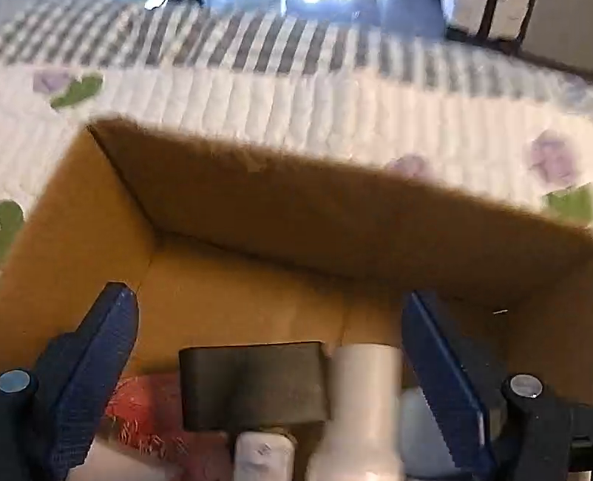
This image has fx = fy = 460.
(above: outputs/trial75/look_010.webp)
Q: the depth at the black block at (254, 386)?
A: 19.0 centimetres
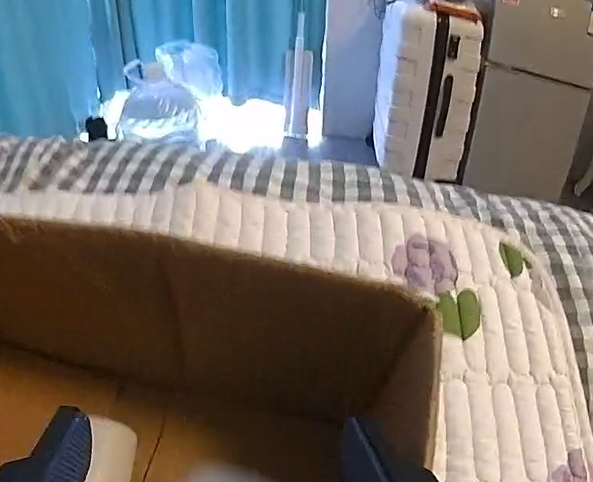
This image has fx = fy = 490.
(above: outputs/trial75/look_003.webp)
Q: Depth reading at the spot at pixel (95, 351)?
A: 20.8 centimetres
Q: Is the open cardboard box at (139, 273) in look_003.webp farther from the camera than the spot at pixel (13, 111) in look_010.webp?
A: no
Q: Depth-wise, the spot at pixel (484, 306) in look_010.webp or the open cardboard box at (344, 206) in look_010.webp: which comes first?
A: the open cardboard box at (344, 206) in look_010.webp
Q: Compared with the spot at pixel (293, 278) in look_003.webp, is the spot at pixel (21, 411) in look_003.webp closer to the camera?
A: no
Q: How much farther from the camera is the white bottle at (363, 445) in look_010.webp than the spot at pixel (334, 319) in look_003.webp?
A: 3.3 centimetres
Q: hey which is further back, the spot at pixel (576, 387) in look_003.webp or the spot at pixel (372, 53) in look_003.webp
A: the spot at pixel (372, 53) in look_003.webp
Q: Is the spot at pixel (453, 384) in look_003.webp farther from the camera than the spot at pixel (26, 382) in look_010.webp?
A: yes
